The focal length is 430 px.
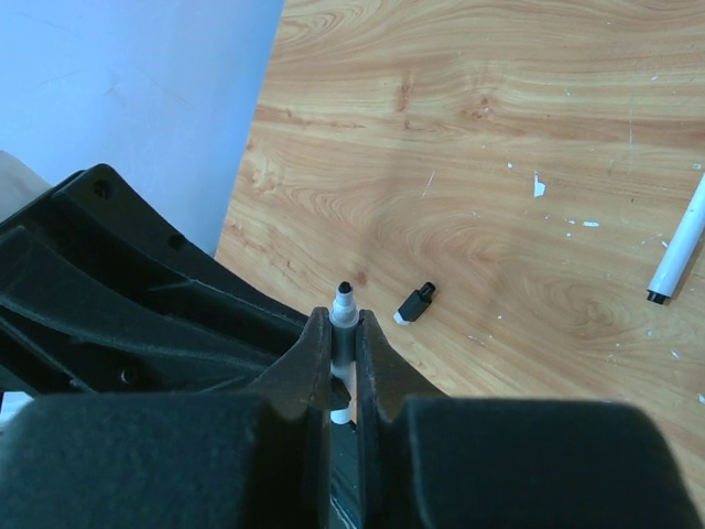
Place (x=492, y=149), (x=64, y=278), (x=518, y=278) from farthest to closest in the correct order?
1. (x=492, y=149)
2. (x=518, y=278)
3. (x=64, y=278)

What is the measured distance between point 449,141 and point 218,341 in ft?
0.84

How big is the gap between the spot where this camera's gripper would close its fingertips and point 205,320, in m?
0.05

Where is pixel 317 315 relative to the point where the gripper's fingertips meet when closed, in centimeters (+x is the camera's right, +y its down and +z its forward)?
(-0.4, -0.2, -1.2)

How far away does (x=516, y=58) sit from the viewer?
298 millimetres

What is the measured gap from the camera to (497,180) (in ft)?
0.97

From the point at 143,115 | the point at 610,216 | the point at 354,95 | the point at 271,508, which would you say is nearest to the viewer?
the point at 271,508

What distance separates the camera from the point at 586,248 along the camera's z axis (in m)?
0.24

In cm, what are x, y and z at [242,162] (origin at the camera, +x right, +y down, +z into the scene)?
(-15.9, -14.8, 64.0)

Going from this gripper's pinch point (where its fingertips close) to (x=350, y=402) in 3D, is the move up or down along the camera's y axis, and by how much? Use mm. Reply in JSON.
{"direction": "down", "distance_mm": 29}

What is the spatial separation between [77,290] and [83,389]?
0.04m

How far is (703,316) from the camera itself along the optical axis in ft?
0.65

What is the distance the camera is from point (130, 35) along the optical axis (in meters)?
0.57

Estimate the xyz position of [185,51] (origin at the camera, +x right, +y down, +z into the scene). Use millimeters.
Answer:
(-235, -302, 611)

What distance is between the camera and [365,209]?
401mm

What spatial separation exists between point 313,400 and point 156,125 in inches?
25.61

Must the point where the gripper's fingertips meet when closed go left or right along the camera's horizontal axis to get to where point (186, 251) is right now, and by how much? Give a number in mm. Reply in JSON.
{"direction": "left", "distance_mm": 55}

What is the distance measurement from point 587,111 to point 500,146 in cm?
5.8

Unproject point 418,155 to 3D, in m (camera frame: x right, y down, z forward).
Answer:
(0.057, -0.088, 0.359)

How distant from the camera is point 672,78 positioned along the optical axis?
0.22 m

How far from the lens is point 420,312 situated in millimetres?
327

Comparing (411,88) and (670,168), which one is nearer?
(670,168)

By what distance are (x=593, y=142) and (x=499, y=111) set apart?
74mm

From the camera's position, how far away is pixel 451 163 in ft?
1.08

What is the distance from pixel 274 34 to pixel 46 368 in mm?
655

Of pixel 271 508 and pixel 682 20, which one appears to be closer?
pixel 271 508
